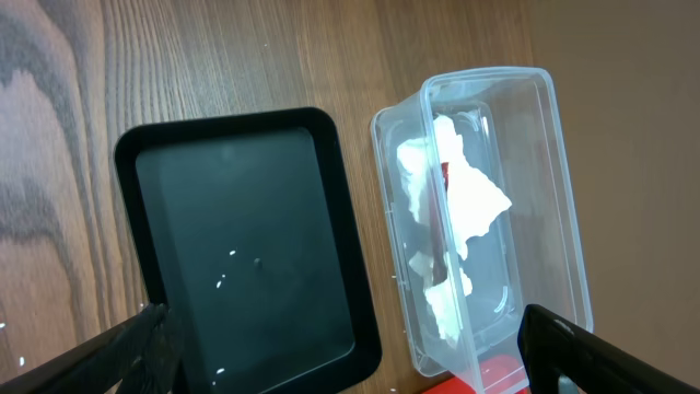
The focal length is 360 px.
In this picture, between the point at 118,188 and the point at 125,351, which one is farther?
the point at 118,188

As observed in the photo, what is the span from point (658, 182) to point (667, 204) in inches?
1.11

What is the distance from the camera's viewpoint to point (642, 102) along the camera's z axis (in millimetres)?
432

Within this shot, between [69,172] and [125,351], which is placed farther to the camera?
[69,172]

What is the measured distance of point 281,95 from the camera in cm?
36.5

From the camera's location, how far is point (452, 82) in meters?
0.344

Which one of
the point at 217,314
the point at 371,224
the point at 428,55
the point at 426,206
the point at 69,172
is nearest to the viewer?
the point at 69,172

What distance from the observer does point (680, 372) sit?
1.486 ft

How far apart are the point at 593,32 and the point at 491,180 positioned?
235 millimetres

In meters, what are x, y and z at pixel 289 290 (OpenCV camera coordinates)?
(-0.062, 0.093, 0.358)

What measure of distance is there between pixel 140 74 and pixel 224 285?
20.3cm

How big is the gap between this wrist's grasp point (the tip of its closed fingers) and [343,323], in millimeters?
304

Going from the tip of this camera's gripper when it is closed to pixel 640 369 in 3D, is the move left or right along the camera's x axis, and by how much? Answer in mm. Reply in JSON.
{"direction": "right", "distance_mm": 51}

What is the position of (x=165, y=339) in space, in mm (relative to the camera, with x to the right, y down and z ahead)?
(-46, 36, 88)

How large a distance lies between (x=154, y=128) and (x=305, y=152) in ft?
0.460

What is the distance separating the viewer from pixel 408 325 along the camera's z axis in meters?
0.418

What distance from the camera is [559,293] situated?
0.432m

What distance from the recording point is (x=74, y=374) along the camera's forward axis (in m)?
0.061

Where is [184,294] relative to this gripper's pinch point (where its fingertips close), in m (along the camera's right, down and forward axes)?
(-0.148, 0.053, 0.222)

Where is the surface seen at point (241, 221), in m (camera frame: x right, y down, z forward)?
(-0.105, 0.023, 0.341)

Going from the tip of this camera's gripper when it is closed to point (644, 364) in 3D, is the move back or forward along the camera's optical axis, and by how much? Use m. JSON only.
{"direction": "back", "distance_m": 0.033}

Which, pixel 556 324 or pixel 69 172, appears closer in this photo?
pixel 556 324

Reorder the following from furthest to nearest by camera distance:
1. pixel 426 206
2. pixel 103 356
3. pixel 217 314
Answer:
pixel 426 206, pixel 217 314, pixel 103 356

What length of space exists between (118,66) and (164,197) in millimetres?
120

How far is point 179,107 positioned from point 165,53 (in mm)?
51

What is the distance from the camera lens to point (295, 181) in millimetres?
366

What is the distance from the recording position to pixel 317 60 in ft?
1.264
